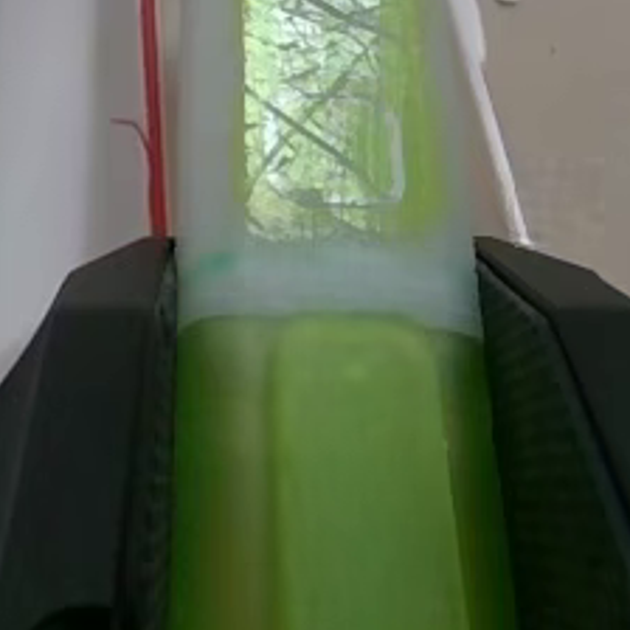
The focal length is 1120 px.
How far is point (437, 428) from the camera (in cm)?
8.5
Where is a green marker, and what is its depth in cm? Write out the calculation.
Position in the image: (319, 116)
Endpoints: (178, 261), (473, 261)
Apparent size = 473 − 178 = 295 px
True size ≈ 2.6 cm
Distance from the camera = focal length × true size ÷ apparent size = 1120 × 2.6 ÷ 295 = 9.9 cm
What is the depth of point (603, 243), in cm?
13.3
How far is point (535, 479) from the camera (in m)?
0.077
